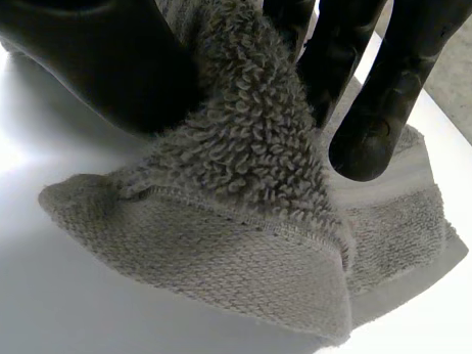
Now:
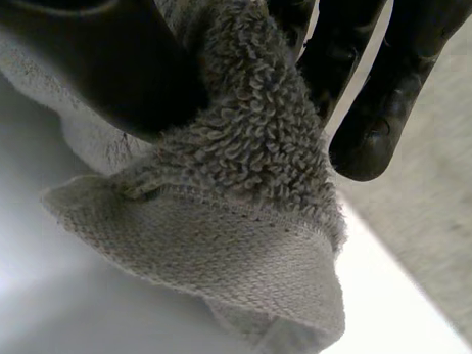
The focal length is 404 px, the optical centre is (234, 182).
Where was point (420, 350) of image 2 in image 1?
out of view
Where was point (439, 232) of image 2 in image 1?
out of view
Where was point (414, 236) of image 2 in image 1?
out of view
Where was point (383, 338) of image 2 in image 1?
out of view
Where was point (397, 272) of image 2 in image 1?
out of view
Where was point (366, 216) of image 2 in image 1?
out of view
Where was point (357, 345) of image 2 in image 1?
out of view
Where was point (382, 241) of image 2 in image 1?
out of view
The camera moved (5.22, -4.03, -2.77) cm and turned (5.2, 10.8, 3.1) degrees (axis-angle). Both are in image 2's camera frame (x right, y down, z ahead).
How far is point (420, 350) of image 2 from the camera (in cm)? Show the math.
In image 1: out of view, so can't triangulate
Depth ≈ 51.3 cm
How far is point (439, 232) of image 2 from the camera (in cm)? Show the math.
In image 1: out of view, so can't triangulate
Depth ≈ 63.9 cm
